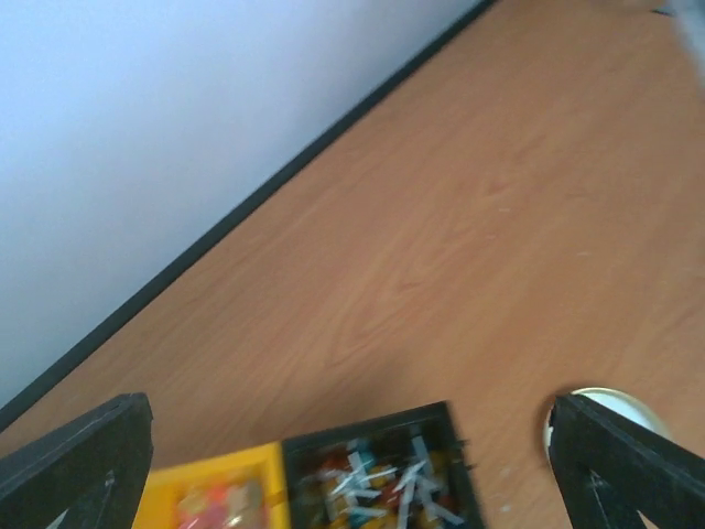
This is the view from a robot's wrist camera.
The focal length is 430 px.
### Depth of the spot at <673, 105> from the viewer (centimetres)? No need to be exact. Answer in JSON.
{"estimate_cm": 46}

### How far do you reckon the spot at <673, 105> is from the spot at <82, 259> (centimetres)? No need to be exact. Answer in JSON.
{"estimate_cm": 64}

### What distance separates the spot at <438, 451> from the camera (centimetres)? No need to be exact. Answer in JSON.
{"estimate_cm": 31}

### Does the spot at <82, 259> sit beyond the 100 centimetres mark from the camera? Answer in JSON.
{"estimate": false}

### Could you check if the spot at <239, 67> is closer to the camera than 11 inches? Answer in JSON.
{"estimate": false}

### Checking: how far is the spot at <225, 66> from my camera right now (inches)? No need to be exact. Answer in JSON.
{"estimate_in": 16}

